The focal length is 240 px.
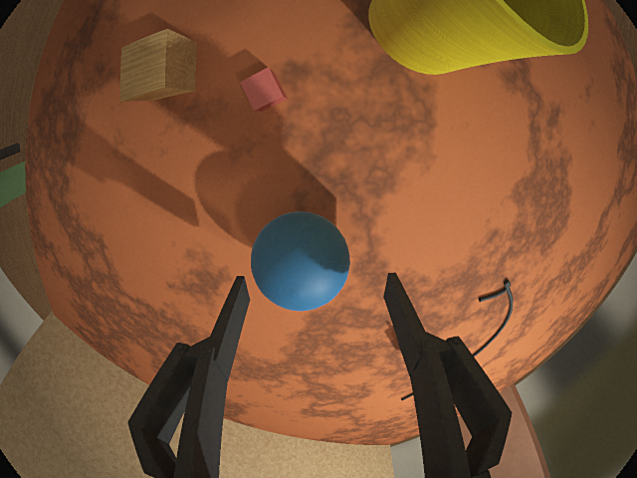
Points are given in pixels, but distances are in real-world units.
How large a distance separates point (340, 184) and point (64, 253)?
1.300ft

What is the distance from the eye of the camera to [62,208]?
0.558 feet

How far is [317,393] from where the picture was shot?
32.9 centimetres

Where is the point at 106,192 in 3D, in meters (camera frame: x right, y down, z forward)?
(-0.210, -0.046, 0.165)

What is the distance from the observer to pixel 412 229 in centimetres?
18.4

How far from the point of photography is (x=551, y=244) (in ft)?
0.63

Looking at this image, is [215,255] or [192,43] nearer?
[192,43]

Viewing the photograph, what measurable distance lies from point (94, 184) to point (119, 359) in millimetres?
416

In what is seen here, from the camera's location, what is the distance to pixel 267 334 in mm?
249

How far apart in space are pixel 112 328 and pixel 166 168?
0.33 m

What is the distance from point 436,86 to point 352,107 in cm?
6.4

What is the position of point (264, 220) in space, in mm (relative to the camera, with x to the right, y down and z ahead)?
(-42, -14, 181)

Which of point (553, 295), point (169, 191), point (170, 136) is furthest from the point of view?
point (553, 295)

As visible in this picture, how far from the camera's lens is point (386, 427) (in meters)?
0.46

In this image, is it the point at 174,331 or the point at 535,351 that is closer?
the point at 174,331

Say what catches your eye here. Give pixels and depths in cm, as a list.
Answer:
- block (263, 90): 11.7 cm
- ball (300, 261): 12.6 cm
- cube (158, 67): 8.9 cm

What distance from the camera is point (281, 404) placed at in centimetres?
35.9

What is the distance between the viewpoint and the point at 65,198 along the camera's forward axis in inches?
6.46
